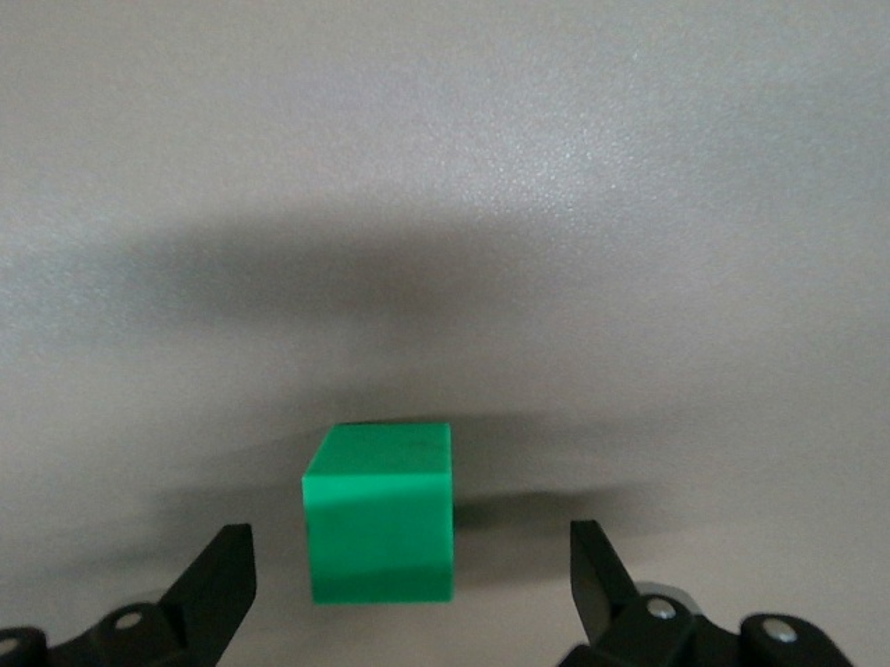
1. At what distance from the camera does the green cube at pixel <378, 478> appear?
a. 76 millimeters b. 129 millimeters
b
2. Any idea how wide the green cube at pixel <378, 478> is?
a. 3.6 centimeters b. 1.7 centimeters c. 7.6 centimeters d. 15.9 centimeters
a
